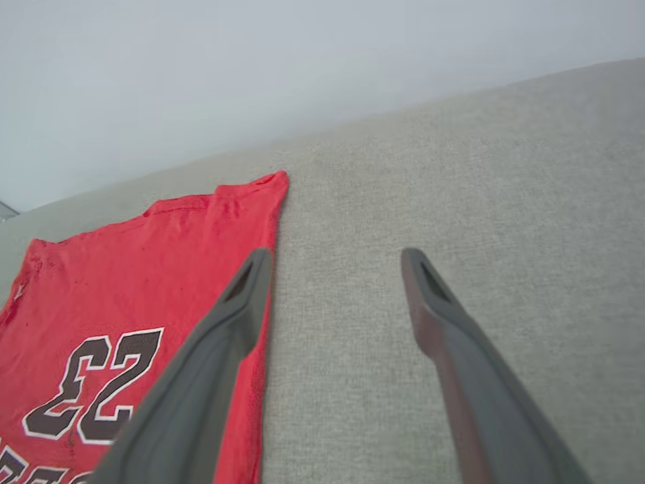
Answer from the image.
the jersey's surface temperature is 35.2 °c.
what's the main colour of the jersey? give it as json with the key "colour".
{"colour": "red"}
Straight-line distance, the spot at pixel (588, 224) to the jersey @ (127, 269) (m)?
0.393 m or so.
I'd like the distance from the camera to the spot at pixel (600, 290). I need it in m.
Its depth is about 0.181 m.
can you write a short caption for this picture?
a numbered jersey lies on a fabric-like surface beside a pair of gripper fingers.
Report the depth value at the jersey @ (127, 269). I need it in m.
Close to 0.331 m.
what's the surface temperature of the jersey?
the jersey's surface temperature is 35.2 °c.
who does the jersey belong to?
i can't tell who owns the jersey from this photo.
Which has the lower depth value, the spot at pixel (588, 224) or the spot at pixel (21, 40)?
The spot at pixel (588, 224) sits closer.
